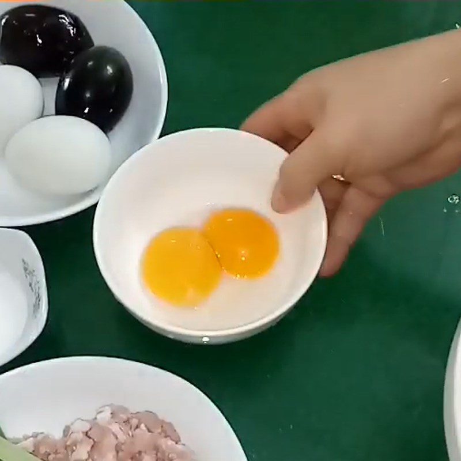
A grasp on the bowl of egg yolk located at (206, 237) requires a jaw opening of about 4.5 inches.
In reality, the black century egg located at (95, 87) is 1.6 inches wide.
